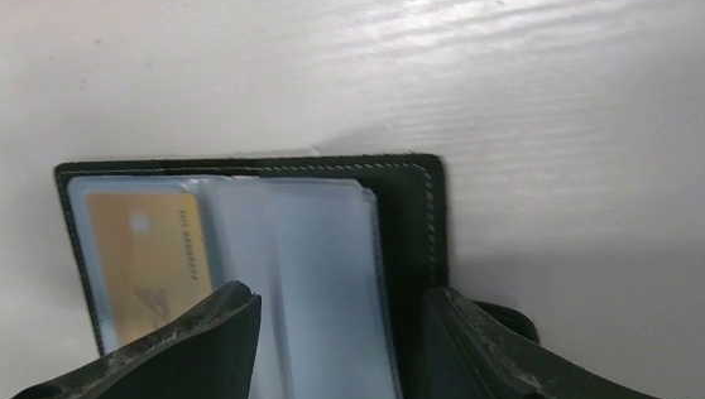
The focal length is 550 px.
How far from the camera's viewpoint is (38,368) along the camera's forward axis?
0.270 metres

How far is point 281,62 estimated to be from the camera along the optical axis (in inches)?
6.55

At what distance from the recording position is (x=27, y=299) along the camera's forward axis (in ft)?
0.854

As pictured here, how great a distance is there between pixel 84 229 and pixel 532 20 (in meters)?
0.178

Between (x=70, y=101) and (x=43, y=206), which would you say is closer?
(x=70, y=101)

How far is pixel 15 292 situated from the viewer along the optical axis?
263mm

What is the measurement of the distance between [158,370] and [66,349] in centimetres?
20.7

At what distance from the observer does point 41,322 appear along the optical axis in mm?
259

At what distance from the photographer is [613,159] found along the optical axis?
5.11 inches

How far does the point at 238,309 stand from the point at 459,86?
3.11 inches

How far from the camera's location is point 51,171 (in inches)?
9.02

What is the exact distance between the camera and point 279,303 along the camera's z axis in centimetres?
18.0

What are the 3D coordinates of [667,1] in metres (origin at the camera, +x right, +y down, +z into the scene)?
(0.068, -0.042, 0.119)

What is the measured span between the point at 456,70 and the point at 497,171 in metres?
0.028

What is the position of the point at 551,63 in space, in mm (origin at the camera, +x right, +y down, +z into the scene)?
(47, -32, 132)

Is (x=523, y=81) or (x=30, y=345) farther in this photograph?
(x=30, y=345)

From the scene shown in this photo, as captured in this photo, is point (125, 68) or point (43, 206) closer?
point (125, 68)

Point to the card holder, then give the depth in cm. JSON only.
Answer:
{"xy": [421, 225], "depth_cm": 15.2}
